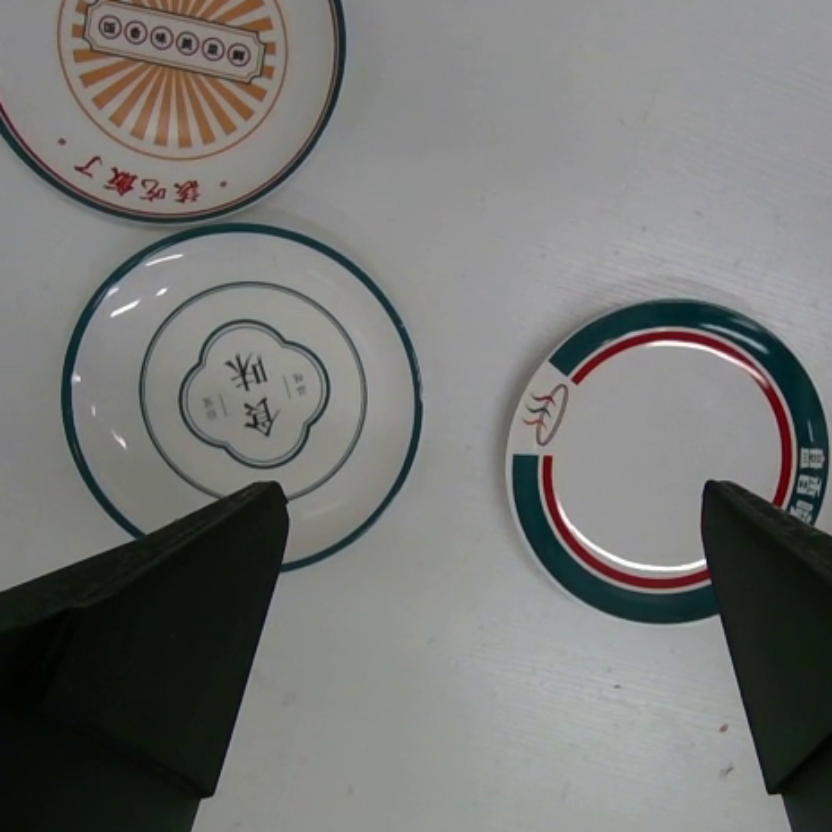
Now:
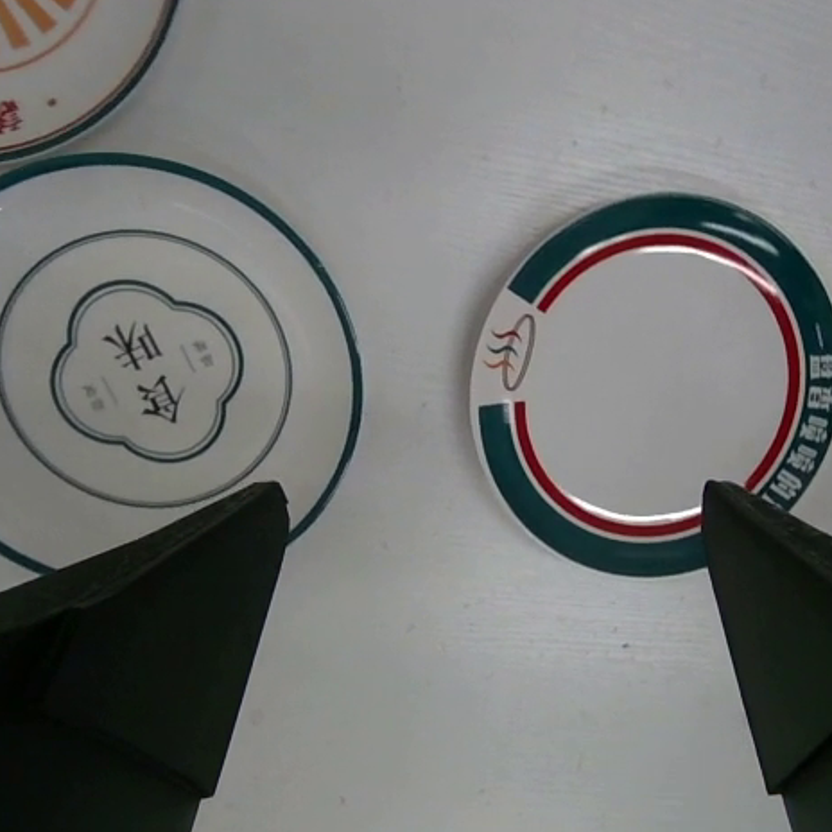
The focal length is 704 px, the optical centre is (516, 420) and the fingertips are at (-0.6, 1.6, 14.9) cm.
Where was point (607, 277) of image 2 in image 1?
[632, 362]
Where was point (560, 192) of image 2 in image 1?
[601, 290]
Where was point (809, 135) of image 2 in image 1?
[814, 266]
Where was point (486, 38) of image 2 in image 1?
[555, 165]
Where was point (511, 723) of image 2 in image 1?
[507, 743]
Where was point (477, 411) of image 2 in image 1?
[511, 458]
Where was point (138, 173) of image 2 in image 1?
[277, 241]
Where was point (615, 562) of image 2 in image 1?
[616, 605]
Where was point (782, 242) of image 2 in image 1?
[783, 351]
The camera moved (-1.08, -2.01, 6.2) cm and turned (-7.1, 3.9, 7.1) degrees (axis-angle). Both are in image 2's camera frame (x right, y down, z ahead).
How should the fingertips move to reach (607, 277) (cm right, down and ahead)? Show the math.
In image 1: (632, 362)
Lens distortion: small
With the camera's turn undone = (632, 362) rotated by (7.1, -3.9, -7.1) degrees = (572, 263)
Disparity in x = 572 − 607 = -35 px
Pixels from centre = 572 − 516 = 56 px
Depth = (focal length × move right − pixels from centre × move ahead) / disparity = (704 × (-1.08) − 56 × 6.2) / (-35) = (-760.32 − 347.2) / (-35) = -1107.52 / (-35) = 31.6 cm
Right of the camera = (x − centre x) × depth / focal length = (607 − 516) × 31.6 / 704 = 4.1 cm
Down from the camera = (y − centre y) × depth / focal length = (277 − 420) × 31.6 / 704 = -6.4 cm
From the fingertips = (right, down, depth) − fingertips = (4.1, -6.4, 31.6) − (-0.6, 1.6, 14.9) = (4.7, -8.0, 16.7) cm
Between the fingers? no
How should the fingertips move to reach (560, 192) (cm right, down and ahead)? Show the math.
In image 1: (601, 290)
Lens distortion: small
With the camera's turn undone = (601, 290) rotated by (7.1, -3.9, -7.1) degrees = (532, 191)
Disparity in x = 532 − 560 = -28 px
Pixels from centre = 532 − 516 = 16 px
Depth = (focal length × move right − pixels from centre × move ahead) / disparity = (704 × (-1.08) − 16 × 6.2) / (-28) = (-760.32 − 99.2) / (-28) = -859.52 / (-28) = 30.7 cm
Right of the camera = (x − centre x) × depth / focal length = (560 − 516) × 30.7 / 704 = 1.9 cm
Down from the camera = (y − centre y) × depth / focal length = (192 − 420) × 30.7 / 704 = -9.9 cm
From the fingertips = (right, down, depth) − fingertips = (1.9, -9.9, 30.7) − (-0.6, 1.6, 14.9) = (2.5, -11.5, 15.8) cm
Between the fingers? no
